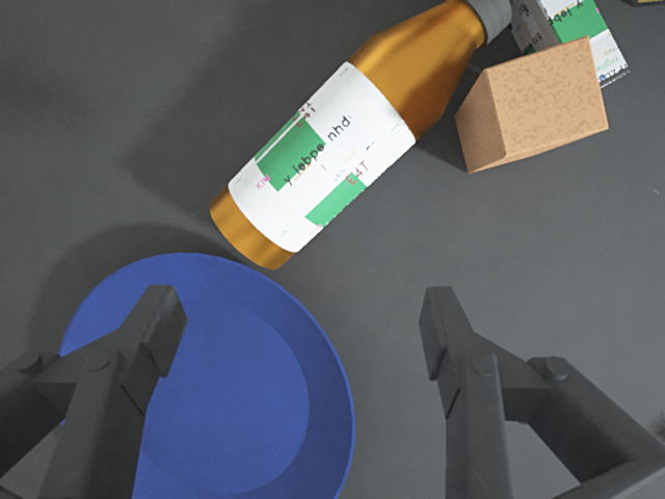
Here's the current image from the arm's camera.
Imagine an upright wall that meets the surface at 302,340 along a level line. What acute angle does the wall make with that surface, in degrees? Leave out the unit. 61
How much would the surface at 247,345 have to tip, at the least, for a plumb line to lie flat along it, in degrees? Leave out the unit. 90
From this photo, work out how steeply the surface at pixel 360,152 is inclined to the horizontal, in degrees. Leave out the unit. 34
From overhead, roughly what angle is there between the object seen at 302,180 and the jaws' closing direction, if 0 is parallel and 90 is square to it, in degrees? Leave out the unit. 43
